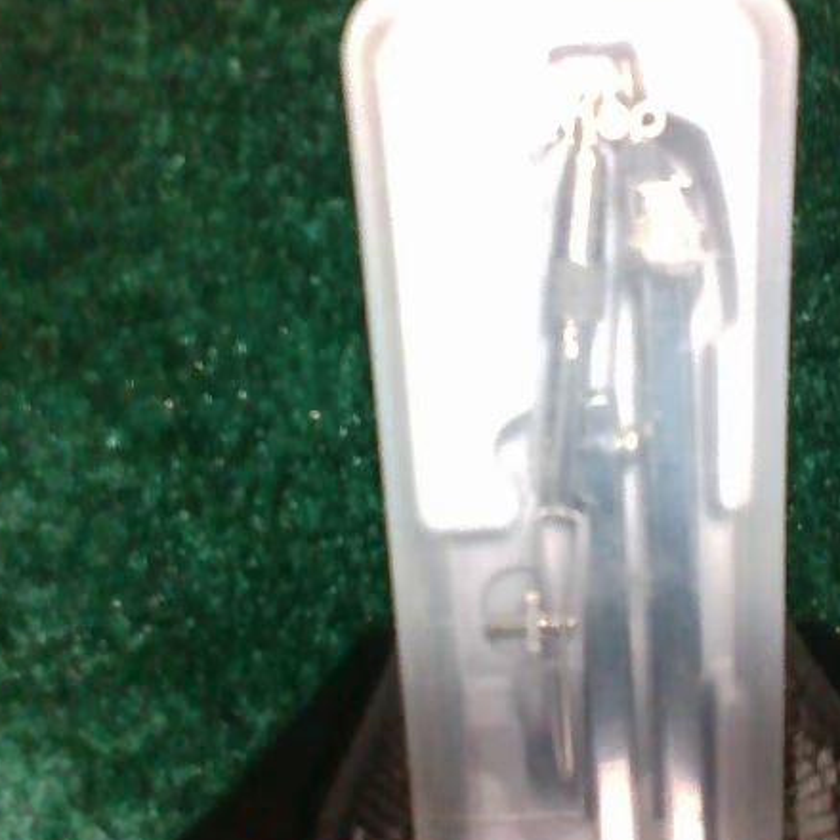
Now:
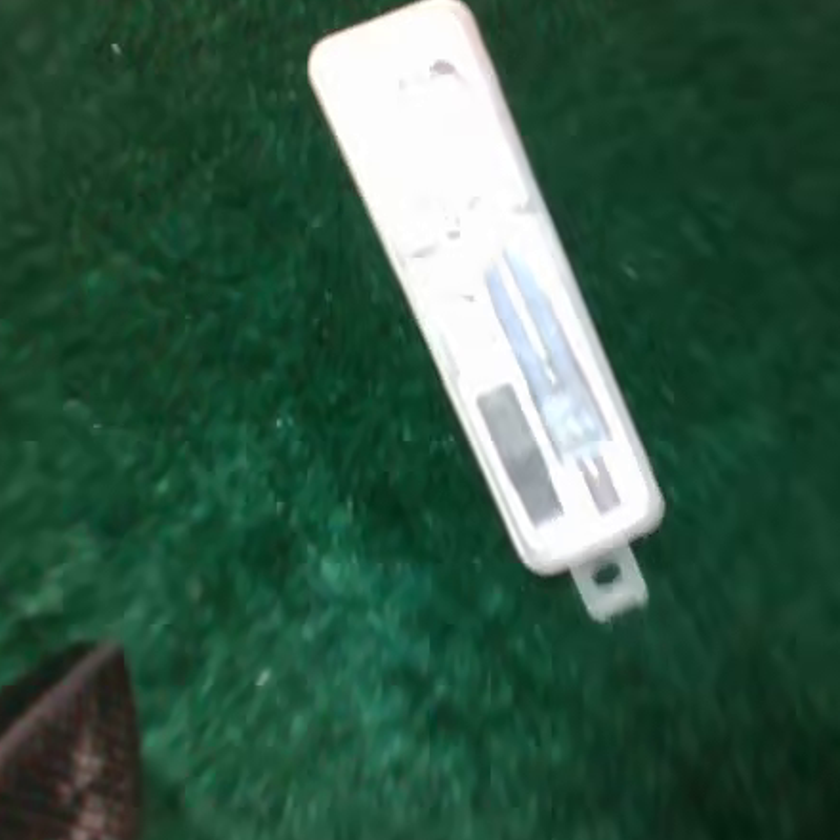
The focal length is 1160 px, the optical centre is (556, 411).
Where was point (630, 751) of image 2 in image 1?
out of view
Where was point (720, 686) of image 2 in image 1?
out of view
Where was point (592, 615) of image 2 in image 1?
out of view
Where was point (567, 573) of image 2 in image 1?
out of view
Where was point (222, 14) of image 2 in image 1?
out of view
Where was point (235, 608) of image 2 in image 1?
out of view
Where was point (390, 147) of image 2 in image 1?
[456, 257]
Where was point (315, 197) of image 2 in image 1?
[252, 309]
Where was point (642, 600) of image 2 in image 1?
out of view
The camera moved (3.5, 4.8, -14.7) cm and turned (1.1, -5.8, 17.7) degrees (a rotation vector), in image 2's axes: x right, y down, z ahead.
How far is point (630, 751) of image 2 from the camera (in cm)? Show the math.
Match in image 1: out of view, so can't triangulate
Depth ≈ 29.5 cm
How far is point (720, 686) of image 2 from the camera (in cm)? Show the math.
Match in image 1: out of view, so can't triangulate
Depth ≈ 29.6 cm
